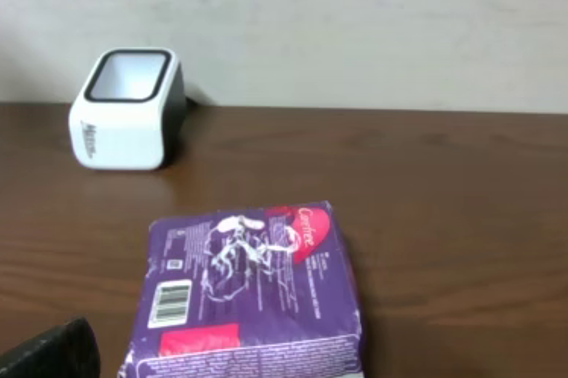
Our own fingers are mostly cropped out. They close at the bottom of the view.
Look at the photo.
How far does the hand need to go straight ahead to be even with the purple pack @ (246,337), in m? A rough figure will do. 0.10 m
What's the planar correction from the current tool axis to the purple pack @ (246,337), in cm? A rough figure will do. left 4 cm, down 9 cm
